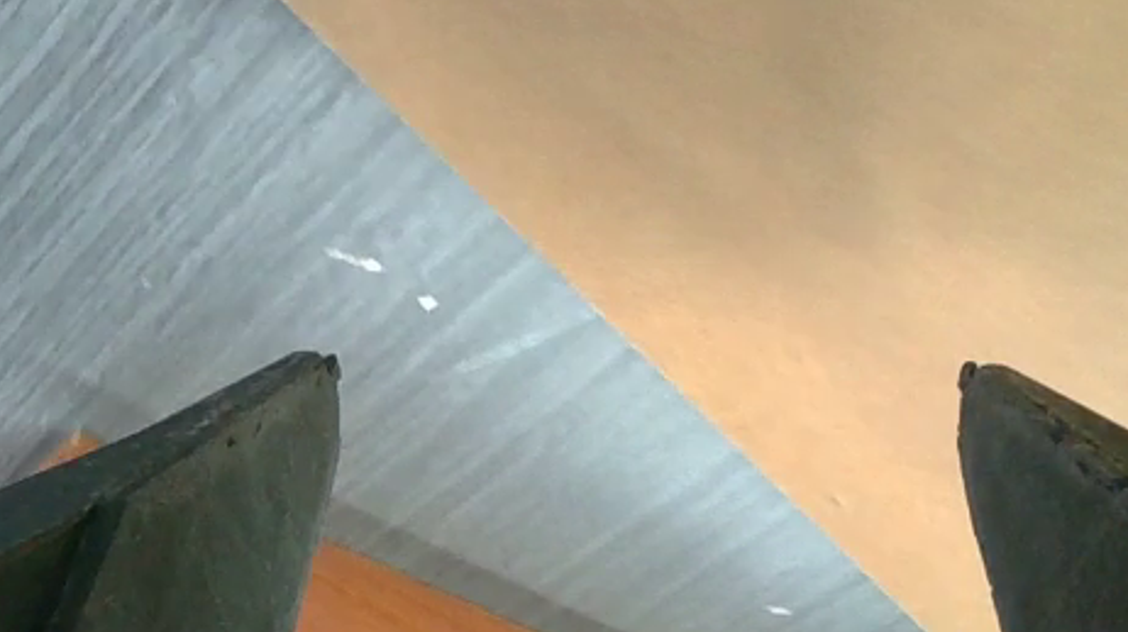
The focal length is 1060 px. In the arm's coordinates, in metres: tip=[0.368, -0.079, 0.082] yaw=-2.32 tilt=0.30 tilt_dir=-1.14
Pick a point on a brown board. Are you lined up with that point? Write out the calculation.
Brown board: pixel (1063, 18)
Where the gripper would land: (612, 164)
Offset right in the picture ≈ 0.081 m
Offset up in the picture ≈ 0.027 m
Picture right, in the arm's axes = (cos(yaw), sin(yaw)) = (cos(-2.32), sin(-2.32)) = (-0.681, -0.732)
Picture up, in the arm's axes = (-sin(yaw), cos(yaw)) = (0.732, -0.681)
Move = offset right * picture right + offset up * picture up = 0.081 * (-0.681, -0.732) + 0.027 * (0.732, -0.681) = (-0.035, -0.078) m
New position = tip + move = (0.368, -0.079) + (-0.035, -0.078) = (0.333, -0.157) m
Distance to move = sqrt((-0.035)^2 + (-0.078)^2) = 0.085 m
Lined up (within 0.02 m)? 0.085 >= 0.02, so no
